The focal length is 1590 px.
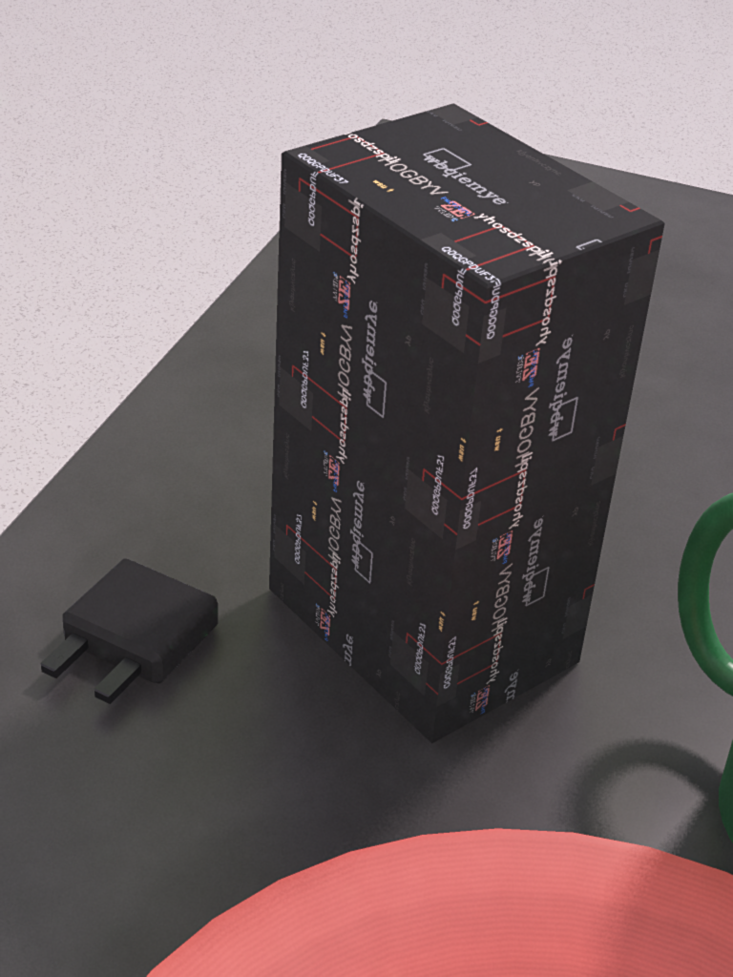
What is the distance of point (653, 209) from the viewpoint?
0.835 m

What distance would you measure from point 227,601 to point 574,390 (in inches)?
6.63

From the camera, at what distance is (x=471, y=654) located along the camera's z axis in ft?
1.671

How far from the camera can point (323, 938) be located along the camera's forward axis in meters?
0.444

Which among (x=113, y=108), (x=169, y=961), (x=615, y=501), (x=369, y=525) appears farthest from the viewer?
(x=113, y=108)

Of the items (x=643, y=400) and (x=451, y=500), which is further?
(x=643, y=400)

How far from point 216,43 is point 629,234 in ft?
8.977

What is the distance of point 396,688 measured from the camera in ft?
1.737

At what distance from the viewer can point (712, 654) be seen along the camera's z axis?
0.517 metres

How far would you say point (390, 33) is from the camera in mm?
3132

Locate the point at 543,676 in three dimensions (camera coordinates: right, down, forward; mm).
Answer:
(61, 65, 547)

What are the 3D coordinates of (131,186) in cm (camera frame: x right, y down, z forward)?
(-37.9, -48.6, 256.2)

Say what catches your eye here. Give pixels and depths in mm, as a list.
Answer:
- box (450, 405): 449 mm

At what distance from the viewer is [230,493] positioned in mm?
623

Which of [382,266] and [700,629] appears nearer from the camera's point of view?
[382,266]

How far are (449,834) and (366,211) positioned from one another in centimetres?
18.3

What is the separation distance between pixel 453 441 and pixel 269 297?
306 mm

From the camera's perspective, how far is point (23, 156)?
103.22 inches
